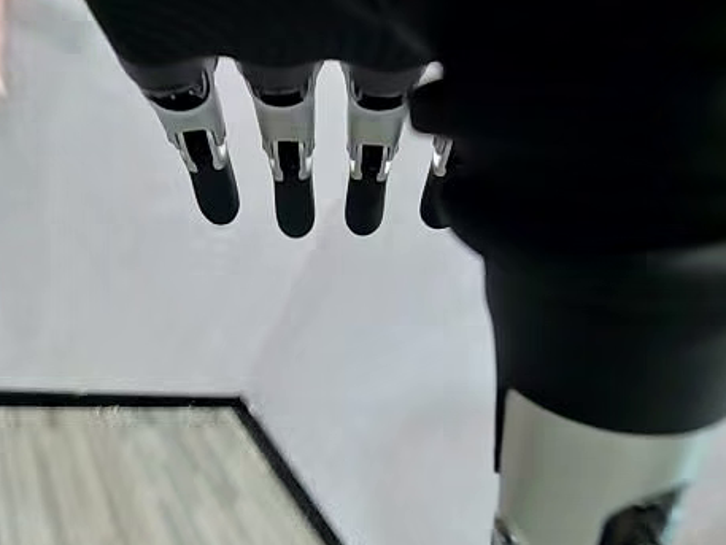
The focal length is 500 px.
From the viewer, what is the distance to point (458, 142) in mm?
67

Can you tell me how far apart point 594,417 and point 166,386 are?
48.08 inches

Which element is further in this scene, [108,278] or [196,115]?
[108,278]

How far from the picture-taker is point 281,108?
6.08 inches

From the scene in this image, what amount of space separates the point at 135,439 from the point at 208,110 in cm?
122.7

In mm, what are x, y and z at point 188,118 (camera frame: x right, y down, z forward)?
(-48, -41, 139)

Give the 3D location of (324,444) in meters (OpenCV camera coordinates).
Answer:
(-0.092, 0.410, 1.144)

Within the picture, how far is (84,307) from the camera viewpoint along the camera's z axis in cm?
95.4

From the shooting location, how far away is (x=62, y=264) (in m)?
0.896

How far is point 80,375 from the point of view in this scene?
100.4 centimetres

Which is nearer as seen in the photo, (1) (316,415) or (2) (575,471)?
(2) (575,471)

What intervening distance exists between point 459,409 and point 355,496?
31.9 centimetres

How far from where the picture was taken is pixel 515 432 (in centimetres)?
7.4

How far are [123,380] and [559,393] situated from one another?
1.174 meters

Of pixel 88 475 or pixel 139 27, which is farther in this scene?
pixel 88 475

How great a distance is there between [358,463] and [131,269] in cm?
62.5

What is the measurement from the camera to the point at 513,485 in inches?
3.08

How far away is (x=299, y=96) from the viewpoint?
151 mm

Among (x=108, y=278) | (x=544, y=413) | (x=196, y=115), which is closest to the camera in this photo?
(x=544, y=413)

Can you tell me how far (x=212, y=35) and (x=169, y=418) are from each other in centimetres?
131.3

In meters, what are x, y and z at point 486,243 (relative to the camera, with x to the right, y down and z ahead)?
(0.016, -0.004, 0.067)

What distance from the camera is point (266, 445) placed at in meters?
1.280

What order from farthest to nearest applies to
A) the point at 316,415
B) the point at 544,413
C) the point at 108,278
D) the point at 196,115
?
the point at 316,415 > the point at 108,278 > the point at 196,115 > the point at 544,413
